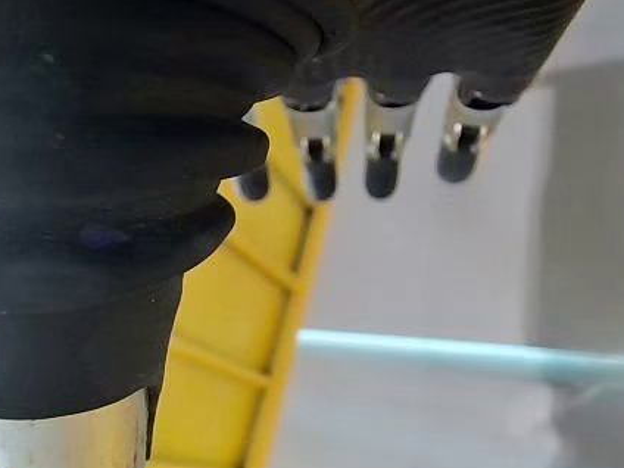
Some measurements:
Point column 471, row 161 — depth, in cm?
16.2 centimetres
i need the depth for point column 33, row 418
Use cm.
6.5 centimetres
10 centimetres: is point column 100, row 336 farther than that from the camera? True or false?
False
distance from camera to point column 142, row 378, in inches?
2.8 inches
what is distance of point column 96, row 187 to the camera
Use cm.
5.3 centimetres
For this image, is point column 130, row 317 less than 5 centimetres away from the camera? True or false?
False
